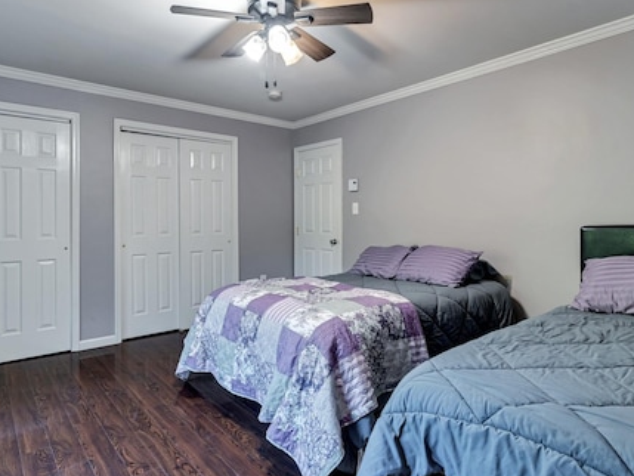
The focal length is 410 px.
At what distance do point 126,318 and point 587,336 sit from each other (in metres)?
3.67

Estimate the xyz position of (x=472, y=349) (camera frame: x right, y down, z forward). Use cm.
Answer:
(59, 42, 158)

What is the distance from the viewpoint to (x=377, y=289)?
2817 mm

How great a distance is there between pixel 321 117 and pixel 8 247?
3.19 metres

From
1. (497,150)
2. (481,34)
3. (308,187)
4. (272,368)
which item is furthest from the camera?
(308,187)

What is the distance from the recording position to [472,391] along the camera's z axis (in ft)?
4.06

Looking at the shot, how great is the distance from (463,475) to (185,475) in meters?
1.35

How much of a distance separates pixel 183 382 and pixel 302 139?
306 cm

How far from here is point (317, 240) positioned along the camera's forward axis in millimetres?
4793

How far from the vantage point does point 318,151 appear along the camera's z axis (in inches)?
185

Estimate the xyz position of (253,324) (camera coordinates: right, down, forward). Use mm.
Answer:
(-363, 486, 2364)

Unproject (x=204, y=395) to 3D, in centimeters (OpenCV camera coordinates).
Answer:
(-74, 103, 276)

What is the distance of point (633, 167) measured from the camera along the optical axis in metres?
2.50

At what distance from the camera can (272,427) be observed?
2.01 metres

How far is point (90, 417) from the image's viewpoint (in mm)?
2470

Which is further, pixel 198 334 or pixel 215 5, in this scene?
pixel 198 334

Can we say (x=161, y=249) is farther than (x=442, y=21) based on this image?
Yes

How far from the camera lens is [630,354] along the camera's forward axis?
150cm

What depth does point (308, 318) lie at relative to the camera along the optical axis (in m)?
2.10

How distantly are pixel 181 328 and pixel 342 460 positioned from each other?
2919 millimetres

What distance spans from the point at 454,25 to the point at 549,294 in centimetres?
194

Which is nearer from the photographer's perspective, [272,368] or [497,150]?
[272,368]

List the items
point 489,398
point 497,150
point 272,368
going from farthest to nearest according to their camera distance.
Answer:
point 497,150 > point 272,368 > point 489,398
